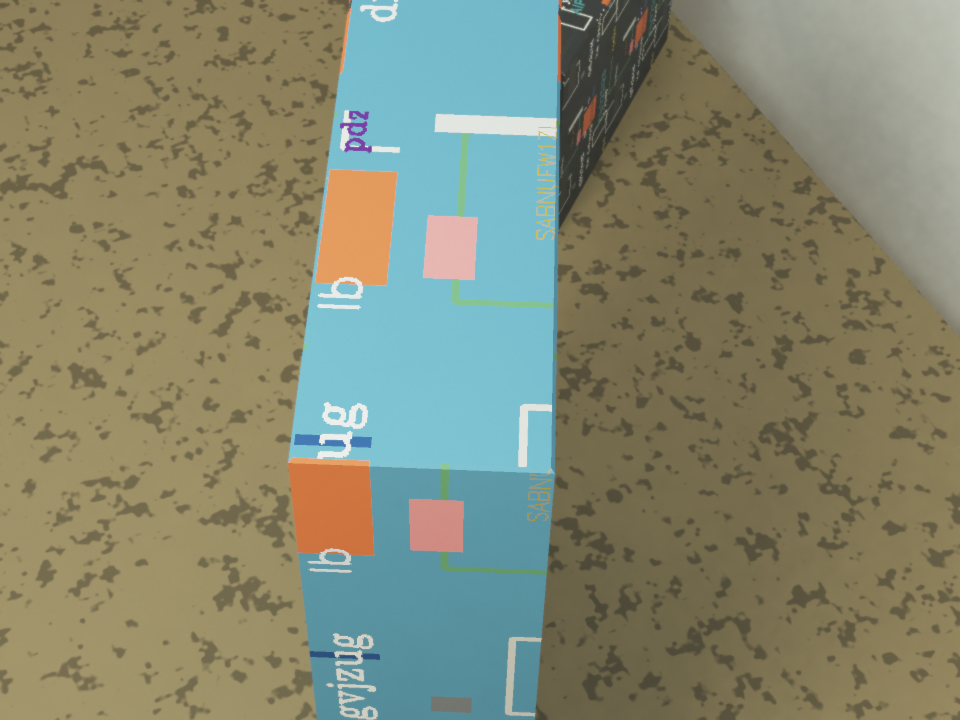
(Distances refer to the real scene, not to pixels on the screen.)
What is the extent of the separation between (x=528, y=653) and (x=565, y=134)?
1.359 ft

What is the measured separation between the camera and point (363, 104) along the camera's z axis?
0.419 m

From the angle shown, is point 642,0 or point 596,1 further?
point 642,0

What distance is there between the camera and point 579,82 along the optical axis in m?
0.778

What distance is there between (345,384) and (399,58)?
101mm

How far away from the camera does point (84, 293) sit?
0.804 meters

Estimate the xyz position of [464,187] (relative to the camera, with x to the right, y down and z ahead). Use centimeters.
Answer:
(-0.4, -3.9, 40.2)

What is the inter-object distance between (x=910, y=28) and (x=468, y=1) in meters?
0.432

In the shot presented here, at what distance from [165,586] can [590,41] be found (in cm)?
29.4

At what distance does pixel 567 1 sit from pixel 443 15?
1.151ft

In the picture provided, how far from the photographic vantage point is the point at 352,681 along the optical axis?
420 mm

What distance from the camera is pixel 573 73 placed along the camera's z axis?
2.505 ft

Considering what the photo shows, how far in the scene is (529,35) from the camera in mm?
436

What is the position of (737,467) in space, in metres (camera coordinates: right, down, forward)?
(0.108, 0.045, 0.748)

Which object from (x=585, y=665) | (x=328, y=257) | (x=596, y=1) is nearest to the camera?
(x=328, y=257)

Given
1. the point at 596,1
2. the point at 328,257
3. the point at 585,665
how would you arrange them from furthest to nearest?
the point at 596,1, the point at 585,665, the point at 328,257

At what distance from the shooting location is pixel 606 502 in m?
0.735

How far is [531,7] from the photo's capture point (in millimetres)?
443

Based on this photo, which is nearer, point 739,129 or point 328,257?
point 328,257

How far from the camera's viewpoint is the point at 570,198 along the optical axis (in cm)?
83.4

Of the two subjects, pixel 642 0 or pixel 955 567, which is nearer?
pixel 955 567

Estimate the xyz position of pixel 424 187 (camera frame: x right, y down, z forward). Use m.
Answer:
(-0.013, -0.039, 0.402)

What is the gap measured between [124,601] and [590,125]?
1.000 feet
